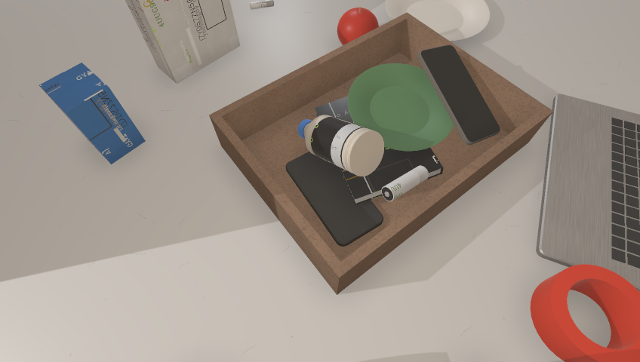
The box at (94, 111) is at a depth of 49.5 centimetres.
Judging by eye, the plate at (444, 15) is 75.7 centimetres from the camera.
In camera coordinates, the surface at (616, 225) has a depth of 49.5 centimetres.
From the lens, the surface at (306, 317) is about 44.6 centimetres away.
The battery at (404, 183) lies at roughly 45.6 centimetres from the camera.
The image puts the surface at (352, 219) at a depth of 50.4 centimetres.
Relative to the camera, the surface at (516, 269) sits at a depth of 47.6 centimetres.
